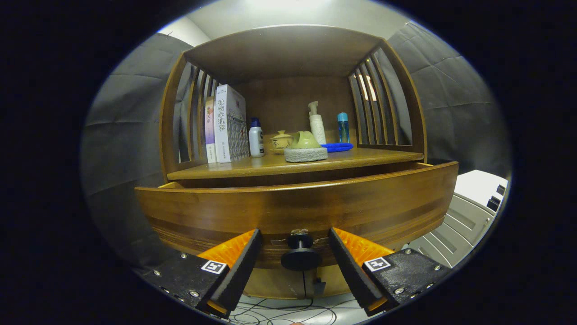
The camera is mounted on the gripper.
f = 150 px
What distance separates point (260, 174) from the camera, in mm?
217 millimetres
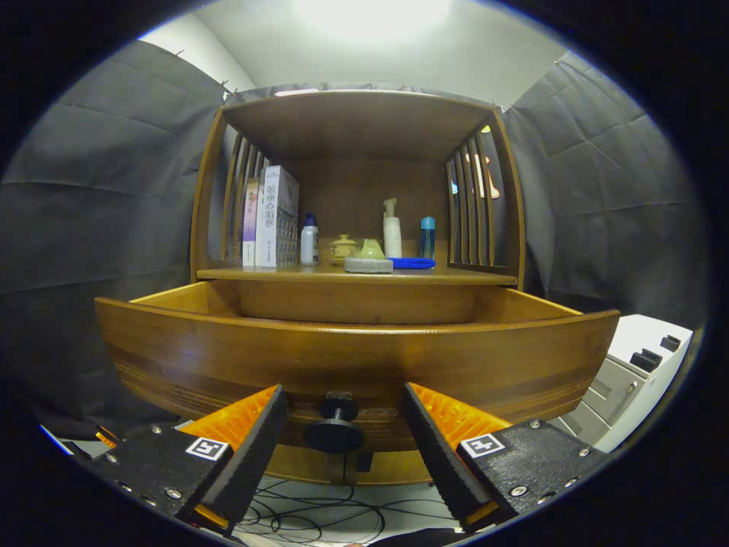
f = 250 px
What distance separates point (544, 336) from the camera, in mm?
143 millimetres
